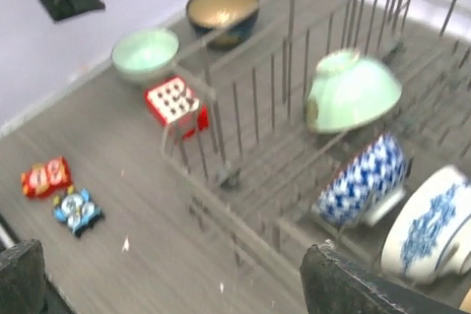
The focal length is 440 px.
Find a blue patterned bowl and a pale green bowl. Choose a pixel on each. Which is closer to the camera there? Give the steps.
Blue patterned bowl: pixel (363, 192), depth ≈ 42.9 cm
Pale green bowl: pixel (354, 93), depth ≈ 50.1 cm
Depths: 42.9 < 50.1
Closer: blue patterned bowl
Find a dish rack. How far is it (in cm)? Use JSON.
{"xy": [256, 167], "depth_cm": 60.5}
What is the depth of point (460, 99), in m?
0.60
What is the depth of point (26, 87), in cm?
80.4
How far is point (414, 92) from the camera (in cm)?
62.8
